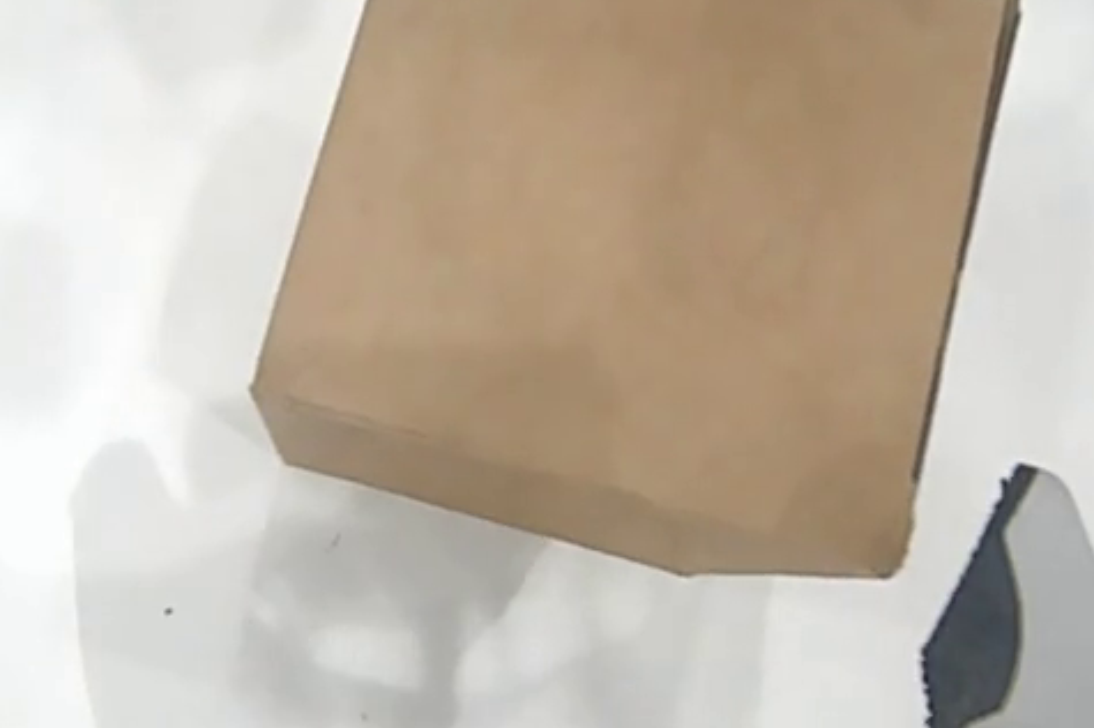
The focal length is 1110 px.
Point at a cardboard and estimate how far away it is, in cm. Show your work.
Pixel: (646, 187)
Opposite edges: (362, 19), (976, 190)
Span in pixels = sqrt((976 - 362)^2 + (190 - 19)^2) = 637 px
Physical span ≈ 8.2 cm
Distance from the camera = focal length * physical span / span in pixels = 1110 * 8.2 / 637 = 14.3 cm
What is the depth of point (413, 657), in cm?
20.5
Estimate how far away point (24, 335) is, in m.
0.20
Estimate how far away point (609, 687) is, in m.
0.21
